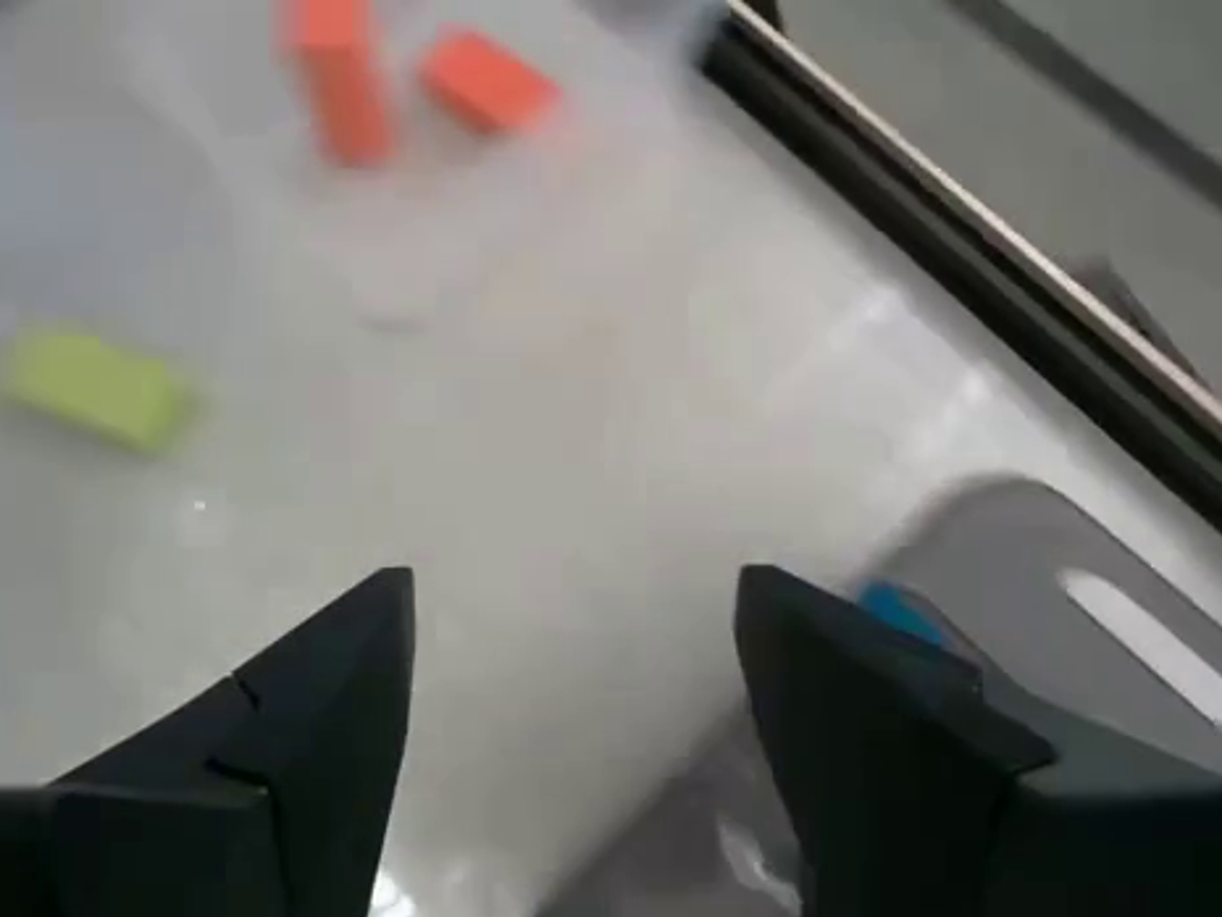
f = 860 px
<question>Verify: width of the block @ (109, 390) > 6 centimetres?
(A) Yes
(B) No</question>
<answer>(B)</answer>
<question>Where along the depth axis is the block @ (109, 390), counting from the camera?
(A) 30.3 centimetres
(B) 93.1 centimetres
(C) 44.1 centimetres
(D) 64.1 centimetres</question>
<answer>(A)</answer>
